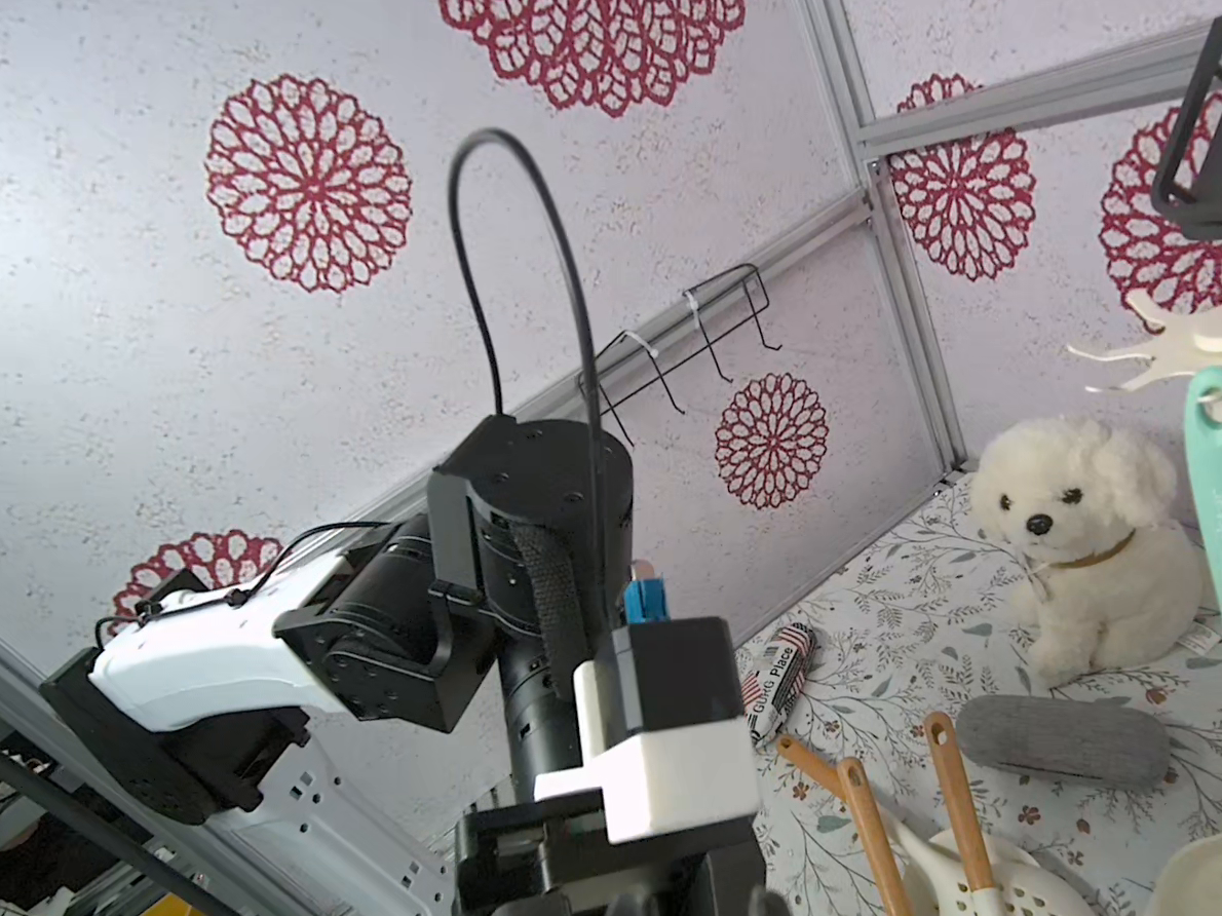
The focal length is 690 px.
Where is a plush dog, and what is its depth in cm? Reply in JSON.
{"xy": [1072, 486], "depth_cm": 55.0}
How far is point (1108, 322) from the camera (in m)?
0.693
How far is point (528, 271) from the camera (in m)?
0.736
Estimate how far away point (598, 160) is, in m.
0.731
